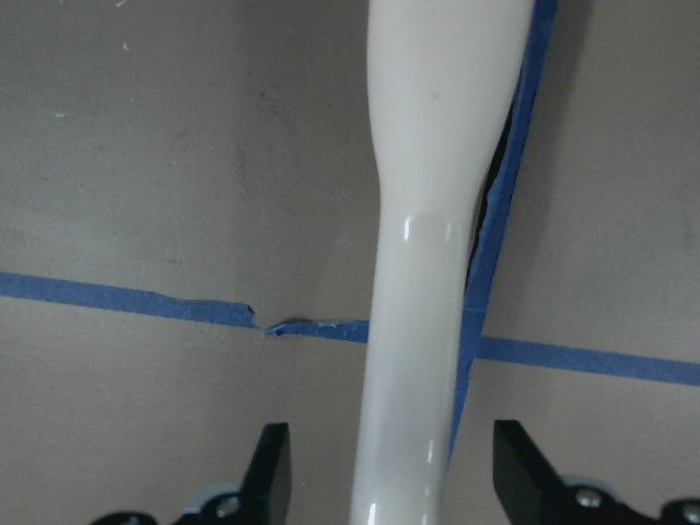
depth at the spot at pixel (x=175, y=426): 213 mm.
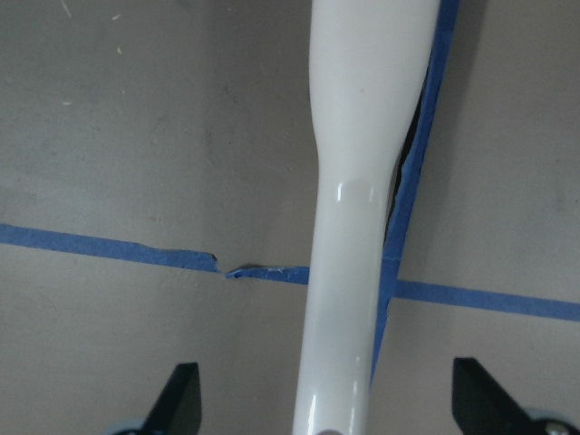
depth at the spot at pixel (x=279, y=143): 187 mm.
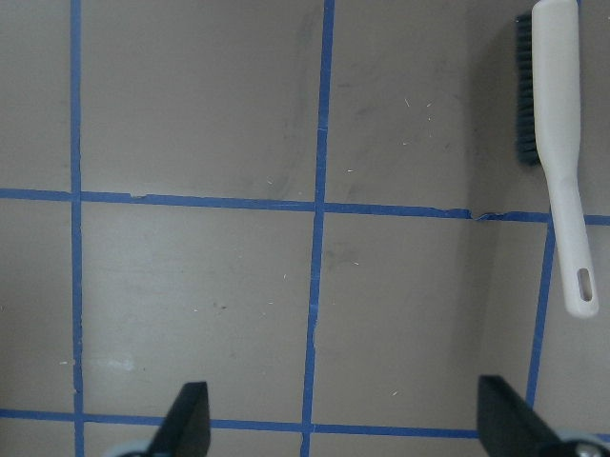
depth at the spot at pixel (x=476, y=185): 439 mm.
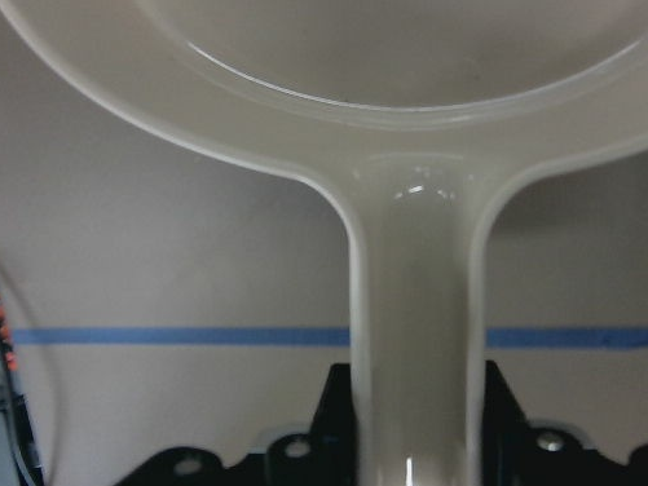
depth at the spot at pixel (x=426, y=31): 190 mm.
